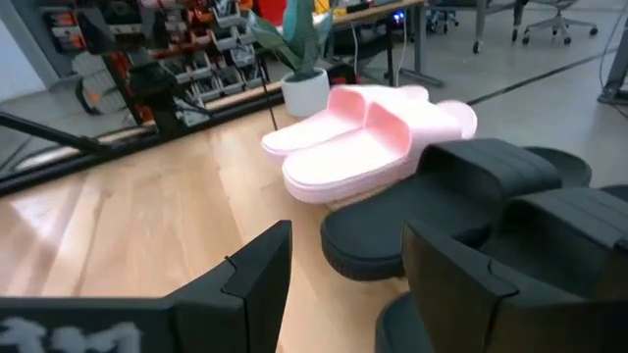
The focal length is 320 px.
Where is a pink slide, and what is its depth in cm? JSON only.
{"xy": [339, 119], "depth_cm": 43.6}
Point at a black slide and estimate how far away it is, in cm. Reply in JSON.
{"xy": [476, 172], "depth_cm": 24.3}
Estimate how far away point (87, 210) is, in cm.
50.8
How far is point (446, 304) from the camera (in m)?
0.076
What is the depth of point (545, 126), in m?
2.020
